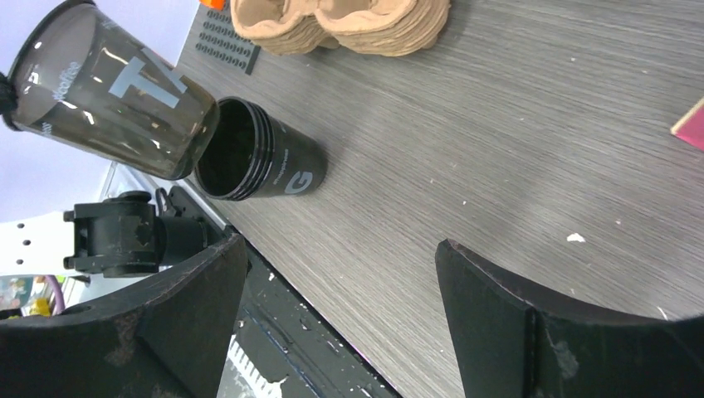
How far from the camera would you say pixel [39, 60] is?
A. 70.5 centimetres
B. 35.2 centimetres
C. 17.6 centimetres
C

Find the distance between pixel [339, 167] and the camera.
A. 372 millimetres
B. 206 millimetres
A

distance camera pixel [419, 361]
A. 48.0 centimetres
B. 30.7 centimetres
B

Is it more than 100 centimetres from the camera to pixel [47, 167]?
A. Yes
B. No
B

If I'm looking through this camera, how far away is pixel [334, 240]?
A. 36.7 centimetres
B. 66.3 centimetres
A

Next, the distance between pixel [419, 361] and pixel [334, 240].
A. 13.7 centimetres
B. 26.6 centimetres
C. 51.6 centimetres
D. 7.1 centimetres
A

